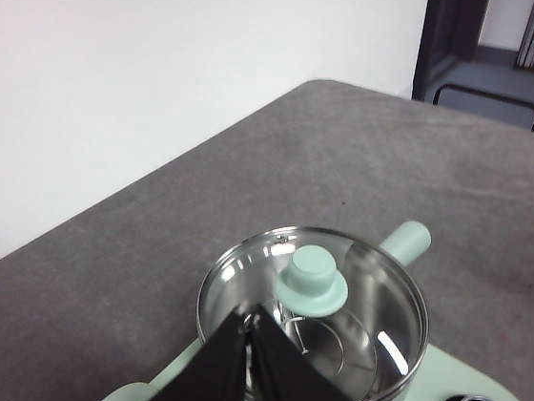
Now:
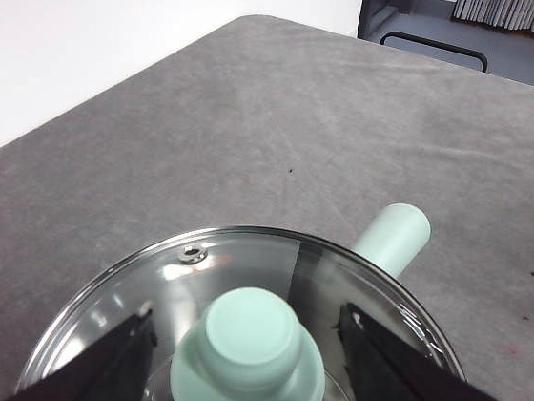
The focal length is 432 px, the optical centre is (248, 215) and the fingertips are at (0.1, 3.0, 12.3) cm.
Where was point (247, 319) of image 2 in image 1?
[311, 256]
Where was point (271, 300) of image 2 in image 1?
[323, 250]
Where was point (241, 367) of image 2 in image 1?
[308, 273]
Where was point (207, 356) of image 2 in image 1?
[292, 271]
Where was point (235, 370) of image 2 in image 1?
[305, 275]
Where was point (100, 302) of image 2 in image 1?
[240, 255]
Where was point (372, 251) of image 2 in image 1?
[388, 249]
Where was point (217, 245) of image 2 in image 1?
[294, 240]
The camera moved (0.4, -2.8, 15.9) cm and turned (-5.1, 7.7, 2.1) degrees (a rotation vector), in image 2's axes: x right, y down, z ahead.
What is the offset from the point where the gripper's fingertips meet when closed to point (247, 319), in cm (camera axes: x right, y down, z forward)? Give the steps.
Same point in image 1: (311, 256)
Lens distortion: small
Corrected for the turn = (311, 256) rotated by (5.1, -7.7, -2.1) degrees = (253, 216)
Parallax in y = 216 − 319 = -103 px
Pixels from centre = 216 − 215 = 1 px
Depth = (focal length × move down − pixels from centre × move ahead) / parallax = (432 × (-2.8) − 1 × 15.9) / (-103) = (-1209.6 − 15.9) / (-103) = -1225.5 / (-103) = 11.9 cm
Right of the camera = (x − centre x) × depth / focal length = (247 − 248) × 11.9 / 432 = 0.0 cm
Down from the camera = (y − centre y) × depth / focal length = (319 − 215) × 11.9 / 432 = 2.9 cm
Offset = (right, down, depth) − fingertips = (0.0, 2.9, 11.9) − (0.1, 3.0, 12.3) = (-0.1, -0.1, -0.4) cm
Between the fingers? yes
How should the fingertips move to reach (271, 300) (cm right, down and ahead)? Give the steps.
Same point in image 1: (323, 250)
Lens distortion: small
Corrected for the turn = (323, 250) rotated by (5.1, -7.7, -2.1) degrees = (265, 210)
Parallax in y = 210 − 300 = -90 px
Pixels from centre = 210 − 215 = -5 px
Depth = (focal length × move down − pixels from centre × move ahead) / parallax = (432 × (-2.8) − (-5) × 15.9) / (-90) = (-1209.6 − (-79.5)) / (-90) = -1130.1 / (-90) = 12.6 cm
Right of the camera = (x − centre x) × depth / focal length = (271 − 248) × 12.6 / 432 = 0.7 cm
Down from the camera = (y − centre y) × depth / focal length = (300 − 215) × 12.6 / 432 = 2.5 cm
Offset = (right, down, depth) − fingertips = (0.7, 2.5, 12.6) − (0.1, 3.0, 12.3) = (0.6, -0.5, 0.3) cm
Between the fingers? yes
